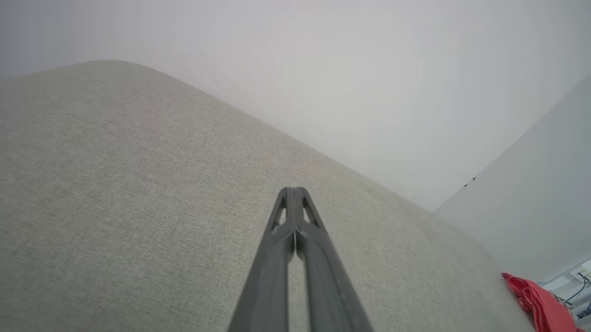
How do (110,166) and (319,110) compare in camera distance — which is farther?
(319,110)

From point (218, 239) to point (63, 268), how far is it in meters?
0.11

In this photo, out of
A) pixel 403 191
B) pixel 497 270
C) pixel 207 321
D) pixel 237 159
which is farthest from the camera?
pixel 403 191

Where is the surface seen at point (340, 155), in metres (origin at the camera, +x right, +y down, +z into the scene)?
(0.142, -0.002, 0.727)

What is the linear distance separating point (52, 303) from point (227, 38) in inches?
22.94

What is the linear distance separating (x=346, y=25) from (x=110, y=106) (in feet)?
1.64

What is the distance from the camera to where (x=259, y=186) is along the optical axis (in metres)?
0.30

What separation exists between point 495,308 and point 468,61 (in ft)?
1.81

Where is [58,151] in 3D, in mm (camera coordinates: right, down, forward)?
(-229, -3, 211)

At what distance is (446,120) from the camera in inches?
25.91

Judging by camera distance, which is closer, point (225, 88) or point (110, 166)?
point (110, 166)

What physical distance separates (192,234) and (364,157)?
0.61m

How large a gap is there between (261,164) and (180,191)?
0.423 feet

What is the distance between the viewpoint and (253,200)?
277 millimetres

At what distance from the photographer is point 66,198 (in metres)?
0.18

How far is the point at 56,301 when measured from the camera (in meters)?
0.14

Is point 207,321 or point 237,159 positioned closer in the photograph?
point 207,321

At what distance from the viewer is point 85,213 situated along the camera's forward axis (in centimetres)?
18.1

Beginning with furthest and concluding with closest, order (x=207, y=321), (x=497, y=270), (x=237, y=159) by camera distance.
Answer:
1. (x=497, y=270)
2. (x=237, y=159)
3. (x=207, y=321)

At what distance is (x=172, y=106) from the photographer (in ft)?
1.20

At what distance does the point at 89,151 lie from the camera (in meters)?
0.23

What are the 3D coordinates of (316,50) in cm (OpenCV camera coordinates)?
(5.4, -26.2, 57.3)

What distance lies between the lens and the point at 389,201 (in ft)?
1.60
